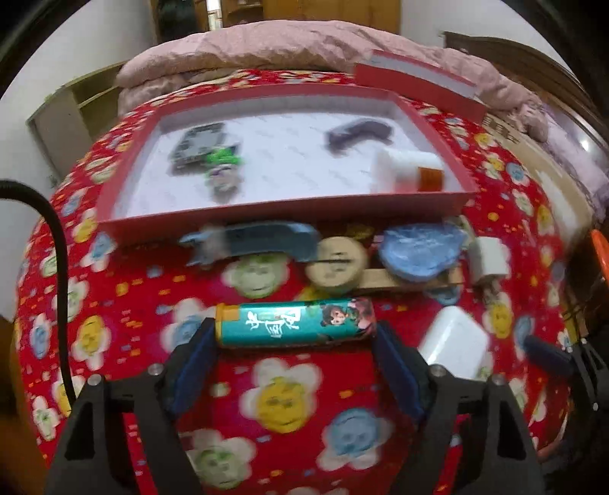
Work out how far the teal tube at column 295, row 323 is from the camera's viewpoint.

11.0 centimetres

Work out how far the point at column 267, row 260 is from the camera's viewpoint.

13.8 centimetres

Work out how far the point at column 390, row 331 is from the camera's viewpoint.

10.1 centimetres

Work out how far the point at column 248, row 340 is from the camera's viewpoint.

10.7 centimetres

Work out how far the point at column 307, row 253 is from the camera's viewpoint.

12.6 centimetres

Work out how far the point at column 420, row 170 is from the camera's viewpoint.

12.7 centimetres

